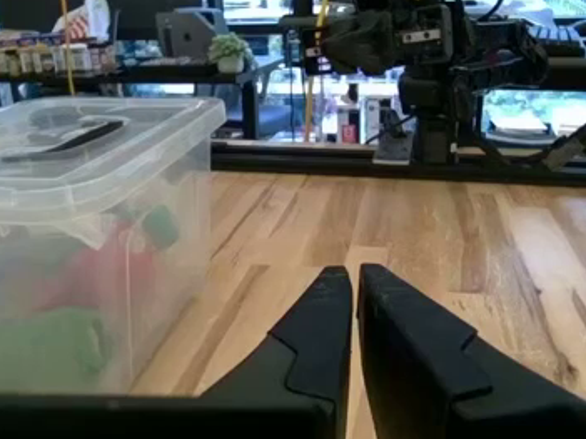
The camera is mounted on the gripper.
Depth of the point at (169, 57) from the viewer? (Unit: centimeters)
251.8 cm.
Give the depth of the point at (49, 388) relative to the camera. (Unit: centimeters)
Close to 34.6 cm.
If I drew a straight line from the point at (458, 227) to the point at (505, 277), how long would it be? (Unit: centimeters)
Roughly 11.6 cm.
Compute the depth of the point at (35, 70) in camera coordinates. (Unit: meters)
Around 2.394 m.
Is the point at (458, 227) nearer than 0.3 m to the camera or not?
no
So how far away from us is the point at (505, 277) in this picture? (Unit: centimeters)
That's 49.0 cm.
